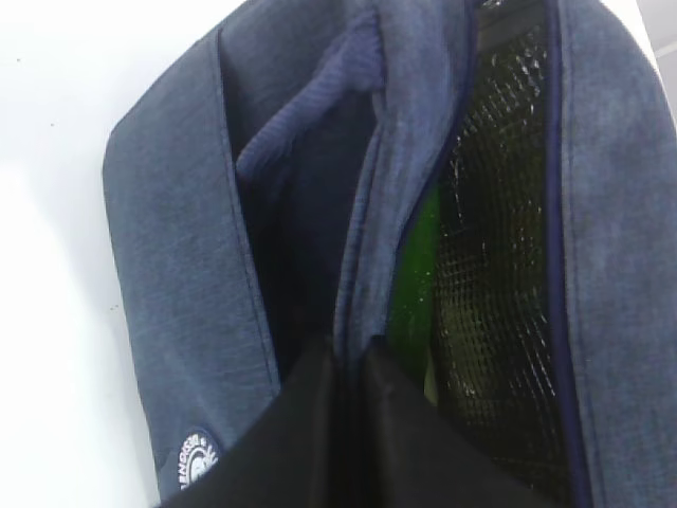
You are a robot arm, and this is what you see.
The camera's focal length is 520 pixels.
**Question:** Is the camera more than 16 cm away from the surface at (7, 440)? True or false?
**Answer:** true

**Question:** Which is closer to where the photo was taken from, the surface at (371, 231) or the surface at (16, 137)? Reply in plain English.
**Answer:** the surface at (371, 231)

**Question:** Tell me how far it is between the surface at (15, 270) and the surface at (48, 241). Measure in centimetres. Reply in plain English.
**Answer:** roughly 1.7 cm

